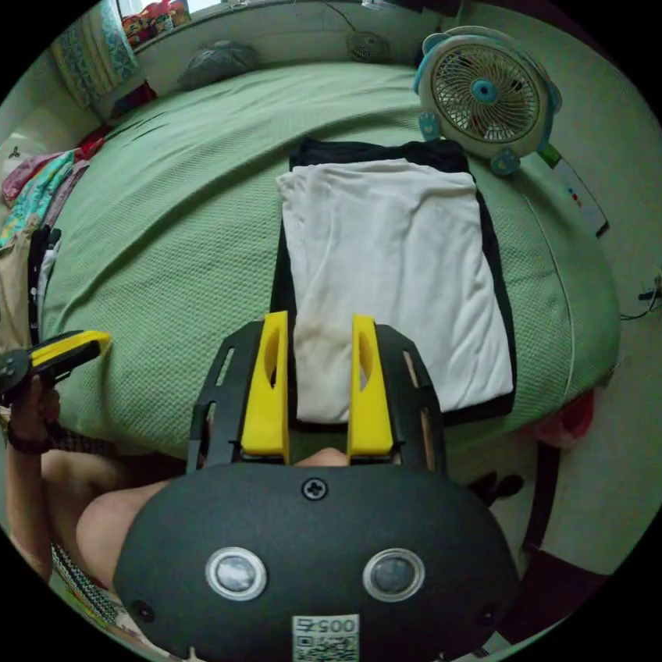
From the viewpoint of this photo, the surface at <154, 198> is 31 cm away.
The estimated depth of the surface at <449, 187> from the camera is 26 cm.
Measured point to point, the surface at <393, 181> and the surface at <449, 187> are 9 cm apart.
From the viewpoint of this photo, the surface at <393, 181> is 27 cm away.
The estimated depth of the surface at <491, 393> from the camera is 22 cm.
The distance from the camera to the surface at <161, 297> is 26 cm.
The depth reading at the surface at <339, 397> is 21 cm.
